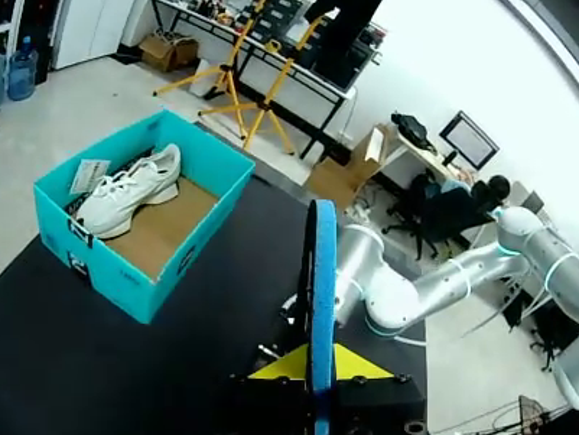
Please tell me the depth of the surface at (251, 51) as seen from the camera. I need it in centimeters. Roughly 295.9 cm from the viewpoint.
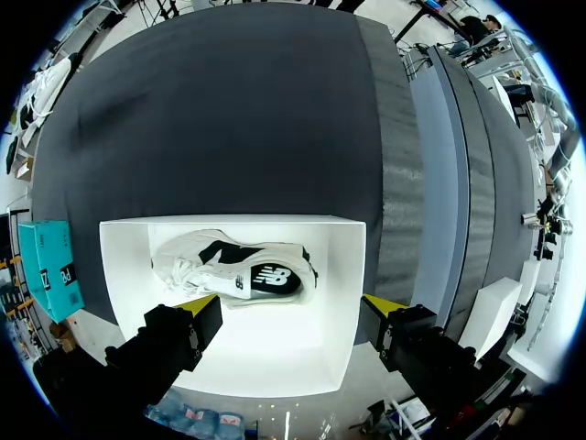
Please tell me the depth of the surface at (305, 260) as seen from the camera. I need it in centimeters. Roughly 28.9 cm from the viewpoint.
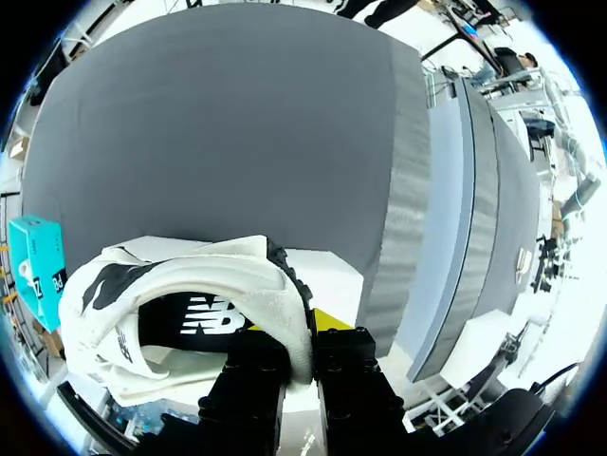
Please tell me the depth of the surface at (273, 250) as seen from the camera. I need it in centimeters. Roughly 15.2 cm from the viewpoint.
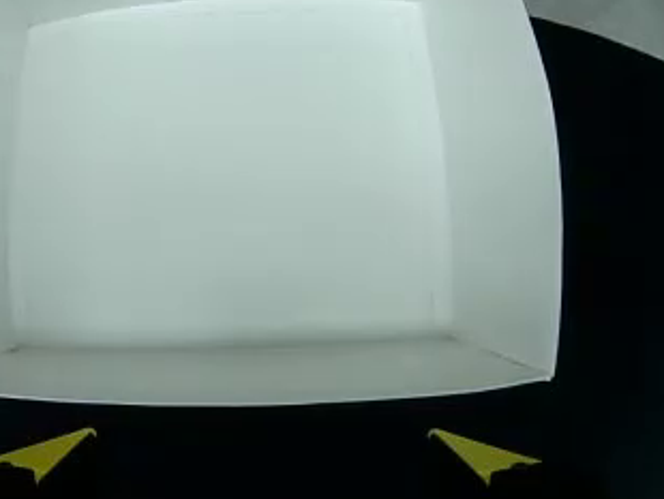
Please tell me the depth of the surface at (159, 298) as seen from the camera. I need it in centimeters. Roughly 32.9 cm from the viewpoint.
